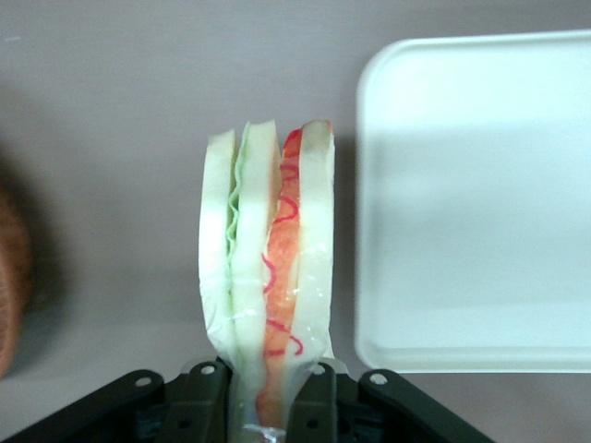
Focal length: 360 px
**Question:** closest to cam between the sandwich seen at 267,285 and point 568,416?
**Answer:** the sandwich seen at 267,285

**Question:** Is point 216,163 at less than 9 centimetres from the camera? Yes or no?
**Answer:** no

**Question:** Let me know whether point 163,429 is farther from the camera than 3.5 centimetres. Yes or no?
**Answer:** yes

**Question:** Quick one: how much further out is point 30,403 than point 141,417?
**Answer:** 26.2 centimetres

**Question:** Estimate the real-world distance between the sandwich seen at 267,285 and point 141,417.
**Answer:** 5.3 centimetres

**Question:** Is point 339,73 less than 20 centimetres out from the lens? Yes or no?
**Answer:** no

